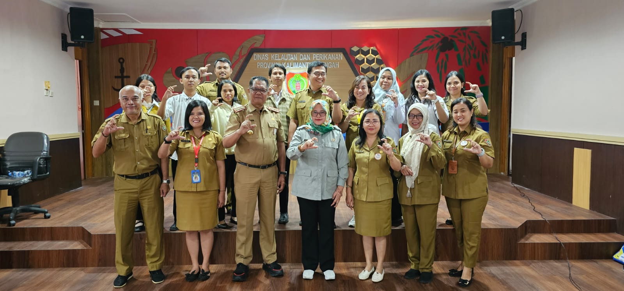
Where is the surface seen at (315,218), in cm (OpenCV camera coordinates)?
(3, 59, 301)

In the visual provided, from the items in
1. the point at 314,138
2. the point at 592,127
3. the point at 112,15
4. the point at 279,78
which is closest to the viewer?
the point at 314,138

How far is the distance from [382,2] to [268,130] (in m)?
3.46

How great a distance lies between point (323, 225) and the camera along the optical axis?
9.77 ft

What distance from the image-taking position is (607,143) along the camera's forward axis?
400cm

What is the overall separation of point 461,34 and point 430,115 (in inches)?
157

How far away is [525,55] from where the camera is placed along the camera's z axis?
5.47m

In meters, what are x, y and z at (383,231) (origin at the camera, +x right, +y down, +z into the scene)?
(0.56, 0.68, 2.93)

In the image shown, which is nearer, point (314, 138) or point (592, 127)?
point (314, 138)

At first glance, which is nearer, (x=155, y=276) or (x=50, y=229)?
(x=155, y=276)

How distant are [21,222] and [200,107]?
98.5 inches

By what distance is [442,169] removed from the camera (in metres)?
3.22

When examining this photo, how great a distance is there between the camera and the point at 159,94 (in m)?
6.87

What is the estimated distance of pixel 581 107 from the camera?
4.42m

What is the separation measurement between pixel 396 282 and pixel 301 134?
1.42m

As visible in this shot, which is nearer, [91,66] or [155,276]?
[155,276]

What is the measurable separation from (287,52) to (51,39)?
358 cm

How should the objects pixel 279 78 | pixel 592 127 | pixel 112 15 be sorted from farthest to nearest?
pixel 112 15 → pixel 592 127 → pixel 279 78

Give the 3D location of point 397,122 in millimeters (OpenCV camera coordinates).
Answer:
(794, -218, 3480)

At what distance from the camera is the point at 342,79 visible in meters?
6.81

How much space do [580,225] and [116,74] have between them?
23.5 feet

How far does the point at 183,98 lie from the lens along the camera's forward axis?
3555 millimetres

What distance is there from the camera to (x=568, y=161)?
4578mm
